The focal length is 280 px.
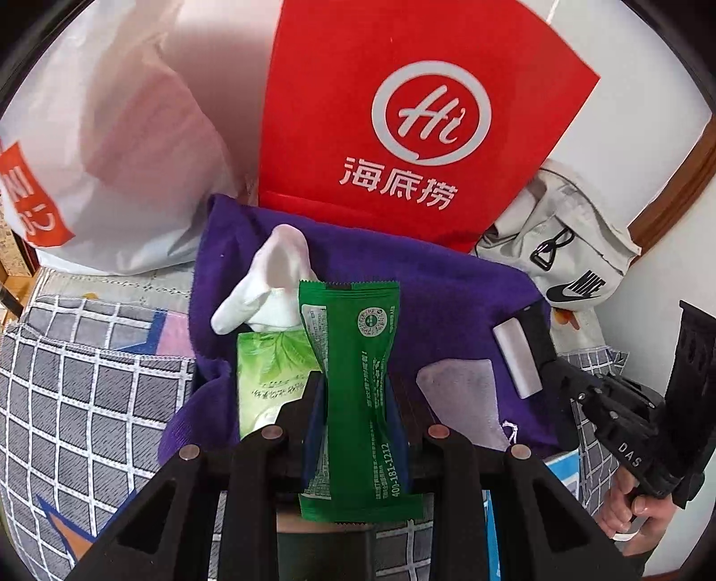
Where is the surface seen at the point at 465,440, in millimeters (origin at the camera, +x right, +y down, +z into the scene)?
(34, 40, 72)

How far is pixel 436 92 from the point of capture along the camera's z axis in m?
0.129

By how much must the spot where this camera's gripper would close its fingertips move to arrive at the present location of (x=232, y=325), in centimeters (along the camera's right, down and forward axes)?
(-7.6, -2.5, 3.2)

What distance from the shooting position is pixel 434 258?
26.0 centimetres

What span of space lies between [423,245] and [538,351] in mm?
152

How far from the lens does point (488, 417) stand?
20.8 centimetres

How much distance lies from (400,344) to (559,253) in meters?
0.231

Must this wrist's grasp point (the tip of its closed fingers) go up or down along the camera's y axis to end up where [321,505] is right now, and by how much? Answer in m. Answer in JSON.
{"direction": "down", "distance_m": 0.048}

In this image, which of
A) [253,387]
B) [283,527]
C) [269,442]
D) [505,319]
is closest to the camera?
[269,442]

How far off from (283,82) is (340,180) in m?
0.092

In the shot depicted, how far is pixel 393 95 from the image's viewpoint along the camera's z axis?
0.442 feet

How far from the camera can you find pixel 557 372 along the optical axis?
0.158 meters

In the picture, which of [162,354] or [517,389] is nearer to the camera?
[162,354]

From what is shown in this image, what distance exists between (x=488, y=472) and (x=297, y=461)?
5.7cm

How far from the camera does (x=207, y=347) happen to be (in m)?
0.155

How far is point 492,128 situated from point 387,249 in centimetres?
14.3

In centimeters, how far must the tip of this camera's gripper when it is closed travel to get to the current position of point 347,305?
3.7

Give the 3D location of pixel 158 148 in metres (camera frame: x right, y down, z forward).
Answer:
(-0.117, -0.097, 0.112)

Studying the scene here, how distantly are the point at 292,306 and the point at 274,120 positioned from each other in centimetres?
13.0

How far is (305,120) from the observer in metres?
0.152

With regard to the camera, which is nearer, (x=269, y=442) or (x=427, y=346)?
(x=269, y=442)

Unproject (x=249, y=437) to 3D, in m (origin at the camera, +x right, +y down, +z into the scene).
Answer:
(-0.032, 0.039, 0.075)

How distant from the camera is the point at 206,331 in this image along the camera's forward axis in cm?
15.8

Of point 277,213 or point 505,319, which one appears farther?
point 505,319

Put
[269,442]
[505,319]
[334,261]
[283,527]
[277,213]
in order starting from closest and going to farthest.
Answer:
1. [269,442]
2. [283,527]
3. [277,213]
4. [334,261]
5. [505,319]

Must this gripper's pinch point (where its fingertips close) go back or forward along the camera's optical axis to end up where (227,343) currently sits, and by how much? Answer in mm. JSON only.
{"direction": "forward", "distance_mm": 38}

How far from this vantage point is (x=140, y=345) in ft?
0.544
